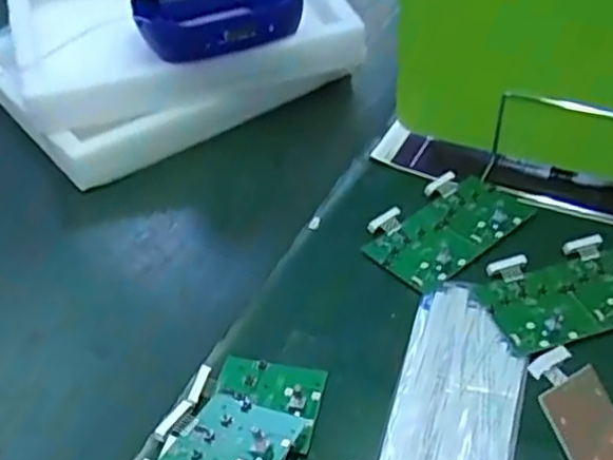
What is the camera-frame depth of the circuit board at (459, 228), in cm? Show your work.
Edges: (388, 272), (509, 194)
True span across the view ≈ 13.0 cm
Apparent span = √((509 − 388)² + (272 − 194)²) = 144 px
Focal length ≈ 690 px
Depth = focal length × true span / apparent span = 690 × 13.0 / 144 = 62.3 cm
